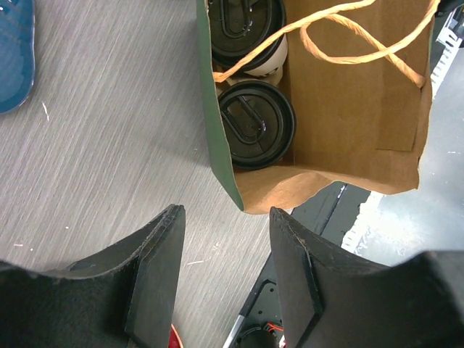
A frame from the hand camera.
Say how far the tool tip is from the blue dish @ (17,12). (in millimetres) Something like 379 millimetres.
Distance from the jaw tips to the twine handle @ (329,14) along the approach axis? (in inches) Estimated 2.4 inches.
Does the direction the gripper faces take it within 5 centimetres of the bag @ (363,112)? no
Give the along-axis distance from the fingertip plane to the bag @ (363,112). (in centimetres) 10.5 centimetres in the pointing direction.
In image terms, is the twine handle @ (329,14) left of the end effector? no
